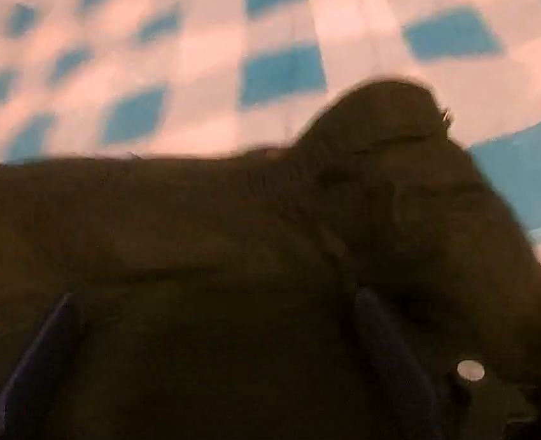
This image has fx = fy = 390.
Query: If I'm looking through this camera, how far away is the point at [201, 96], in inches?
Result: approximately 9.9 in
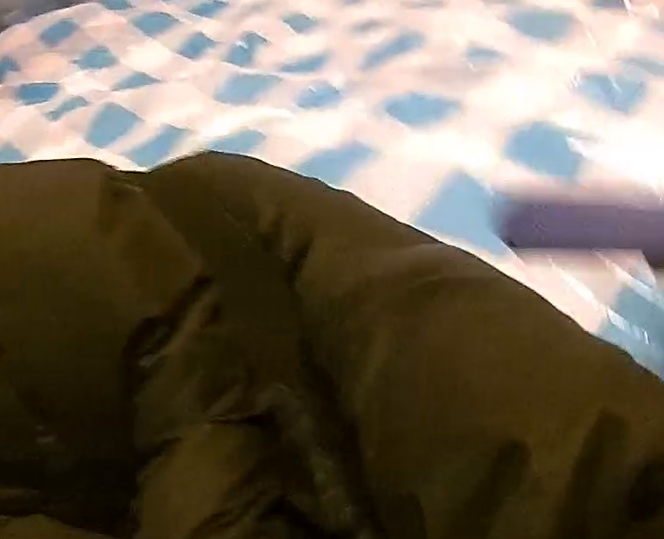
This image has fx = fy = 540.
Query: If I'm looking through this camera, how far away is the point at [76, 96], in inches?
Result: approximately 24.6 in
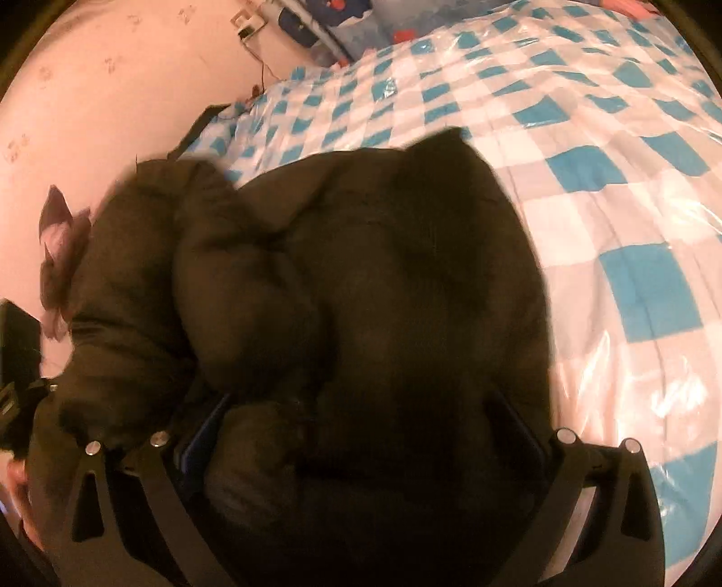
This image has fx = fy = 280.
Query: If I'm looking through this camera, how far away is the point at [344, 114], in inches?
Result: approximately 19.6 in
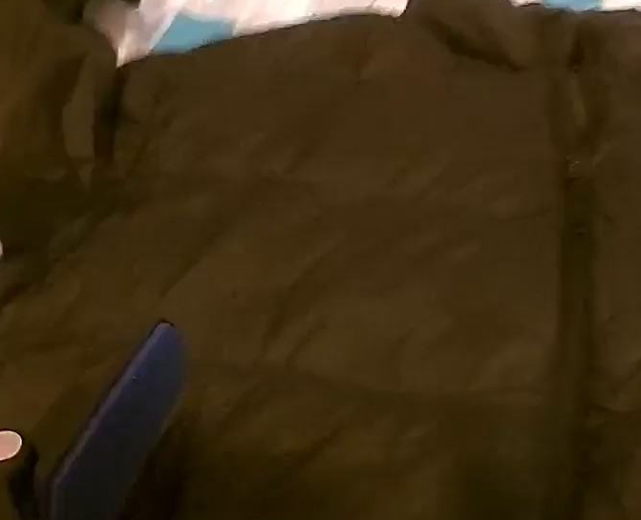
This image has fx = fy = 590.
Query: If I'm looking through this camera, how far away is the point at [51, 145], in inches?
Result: approximately 10.5 in
